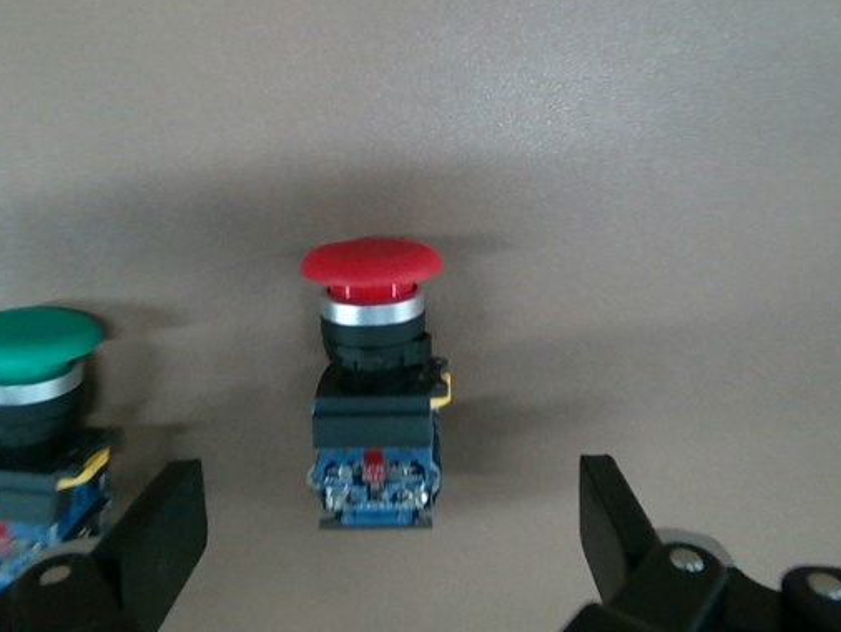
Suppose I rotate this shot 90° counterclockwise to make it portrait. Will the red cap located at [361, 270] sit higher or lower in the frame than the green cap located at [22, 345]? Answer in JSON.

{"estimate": "higher"}

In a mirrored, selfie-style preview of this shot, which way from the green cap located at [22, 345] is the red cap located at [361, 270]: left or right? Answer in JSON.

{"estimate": "left"}

